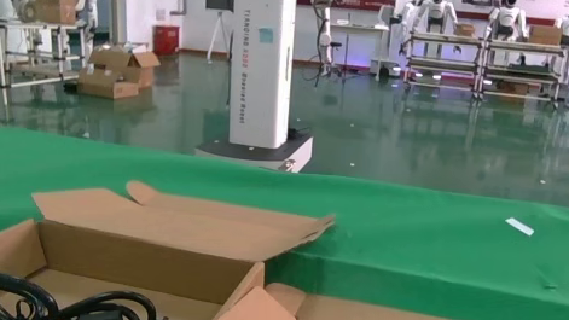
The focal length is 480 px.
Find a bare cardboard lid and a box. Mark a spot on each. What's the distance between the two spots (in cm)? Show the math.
Bare cardboard lid: pixel (234, 238), depth: about 53.3 cm
Box: pixel (544, 35), depth: about 577.3 cm
Difference in the image plane: about 303.7 cm
Depth difference = 577.3 - 53.3 = 524.0 cm
Straight-line distance = sqrt(difference in the image plane^2 + depth difference^2) = sqrt(303.7^2 + 524.0^2) = 605.6 cm
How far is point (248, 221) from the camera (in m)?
0.631
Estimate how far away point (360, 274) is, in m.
0.509
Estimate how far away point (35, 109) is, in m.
3.997
